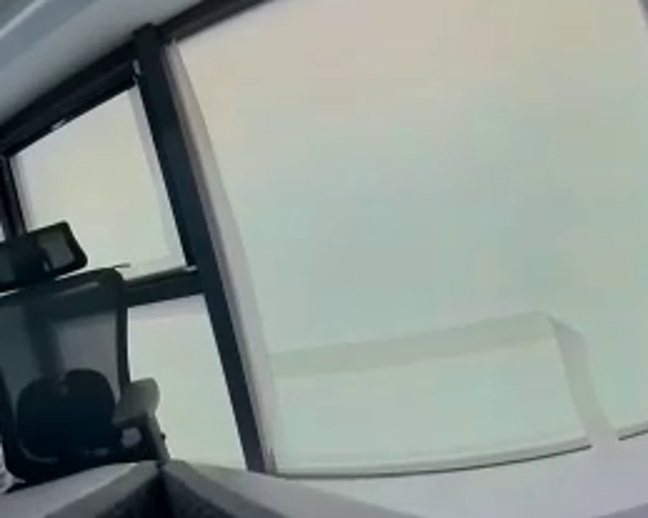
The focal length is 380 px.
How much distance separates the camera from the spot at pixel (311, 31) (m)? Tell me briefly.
It's roughly 1.15 m from the lens.
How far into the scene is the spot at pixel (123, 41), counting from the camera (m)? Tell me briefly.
It's roughly 1.12 m from the lens.
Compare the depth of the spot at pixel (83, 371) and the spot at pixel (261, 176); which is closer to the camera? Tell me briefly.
The spot at pixel (83, 371), I think.
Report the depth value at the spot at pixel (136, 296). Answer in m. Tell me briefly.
Approximately 1.25 m.
